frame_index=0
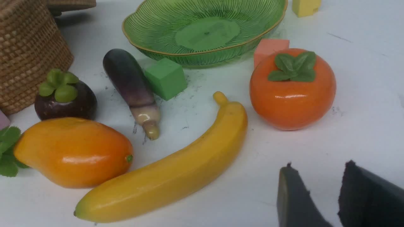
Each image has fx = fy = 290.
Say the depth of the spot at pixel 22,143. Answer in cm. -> Depth: 27.2 centimetres.
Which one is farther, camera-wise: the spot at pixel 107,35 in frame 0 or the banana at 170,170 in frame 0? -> The spot at pixel 107,35 in frame 0.
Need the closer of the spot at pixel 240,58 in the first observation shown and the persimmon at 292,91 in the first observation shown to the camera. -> The persimmon at 292,91 in the first observation shown is in front.
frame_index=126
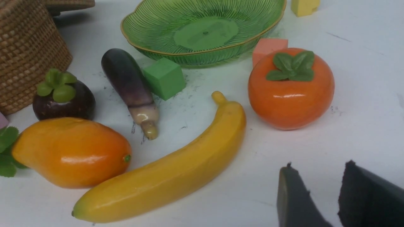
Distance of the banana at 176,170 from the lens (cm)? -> The banana at 176,170 sits about 23.0 centimetres away.
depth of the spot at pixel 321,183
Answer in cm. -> I'd estimate 24.6 centimetres.
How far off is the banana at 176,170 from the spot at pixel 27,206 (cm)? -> 15.9 centimetres or so.
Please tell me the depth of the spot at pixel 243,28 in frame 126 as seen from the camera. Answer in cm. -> It's roughly 46.3 centimetres from the lens.
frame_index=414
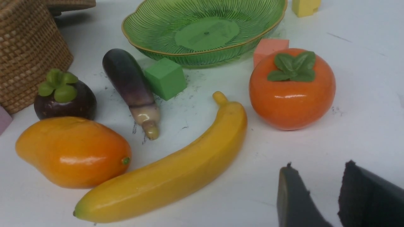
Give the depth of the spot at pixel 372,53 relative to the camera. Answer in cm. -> The spot at pixel 372,53 sits about 36.8 centimetres away.
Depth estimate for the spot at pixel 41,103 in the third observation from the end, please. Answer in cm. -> Somewhere near 30.4 centimetres.
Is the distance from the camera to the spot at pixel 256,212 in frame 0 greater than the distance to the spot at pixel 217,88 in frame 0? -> No.
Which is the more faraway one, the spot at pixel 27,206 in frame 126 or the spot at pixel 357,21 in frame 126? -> Farther: the spot at pixel 357,21 in frame 126
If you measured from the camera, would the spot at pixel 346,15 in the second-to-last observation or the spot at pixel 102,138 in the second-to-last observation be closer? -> The nearer one is the spot at pixel 102,138 in the second-to-last observation.
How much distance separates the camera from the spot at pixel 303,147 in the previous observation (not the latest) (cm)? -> Depth: 27.7 centimetres.
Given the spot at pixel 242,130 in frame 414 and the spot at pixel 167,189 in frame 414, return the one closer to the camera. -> That would be the spot at pixel 167,189 in frame 414.
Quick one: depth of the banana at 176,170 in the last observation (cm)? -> The banana at 176,170 in the last observation sits about 23.0 centimetres away.
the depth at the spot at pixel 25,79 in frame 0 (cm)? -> About 37.8 centimetres.
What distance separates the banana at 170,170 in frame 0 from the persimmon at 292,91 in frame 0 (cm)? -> Around 12.6 centimetres.
